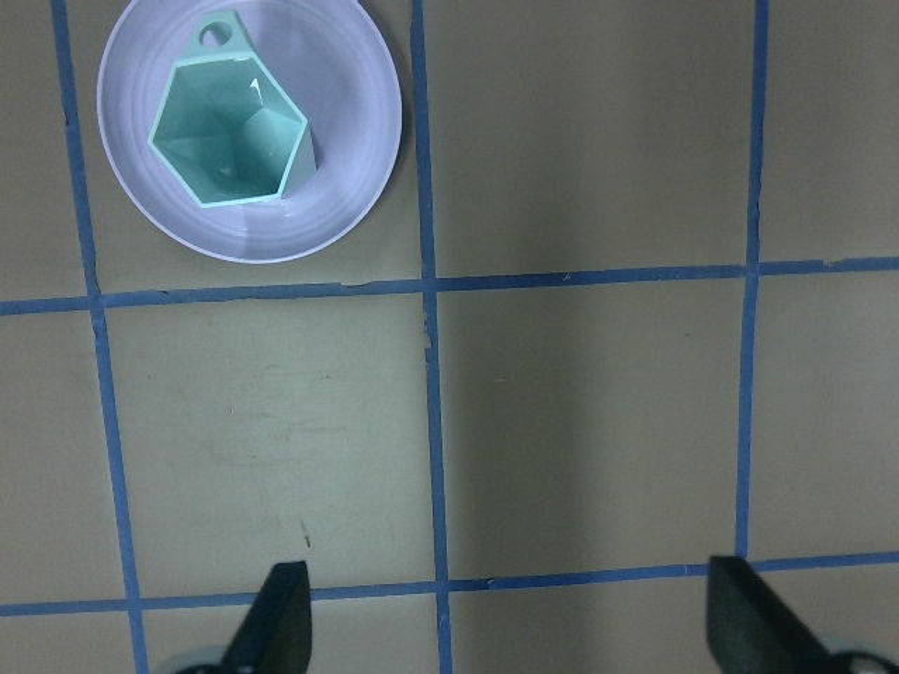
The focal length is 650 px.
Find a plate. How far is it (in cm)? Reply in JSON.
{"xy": [323, 48], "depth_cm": 44.2}
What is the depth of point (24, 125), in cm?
45.1
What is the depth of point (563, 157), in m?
0.466
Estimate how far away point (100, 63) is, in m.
0.446
